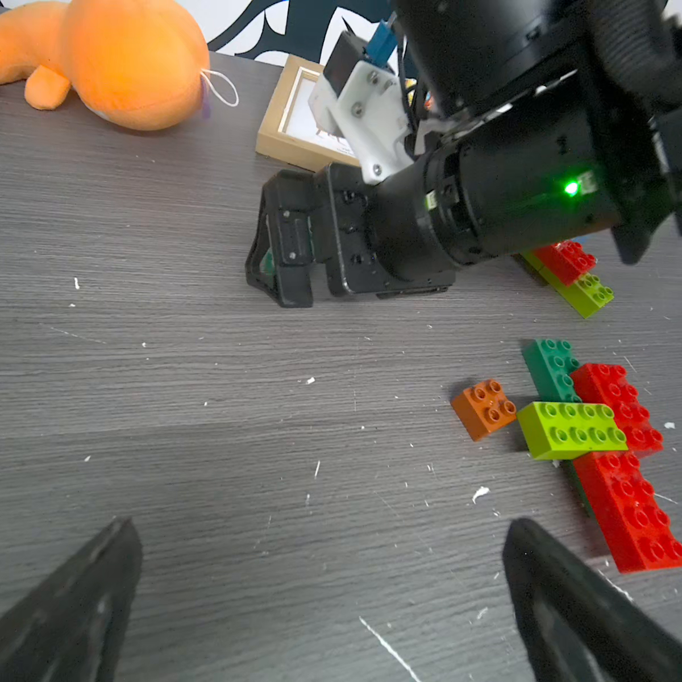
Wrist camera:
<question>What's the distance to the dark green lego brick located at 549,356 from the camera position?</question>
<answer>31.8 cm from the camera.</answer>
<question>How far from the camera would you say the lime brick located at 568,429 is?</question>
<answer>Maybe 25.6 cm.</answer>
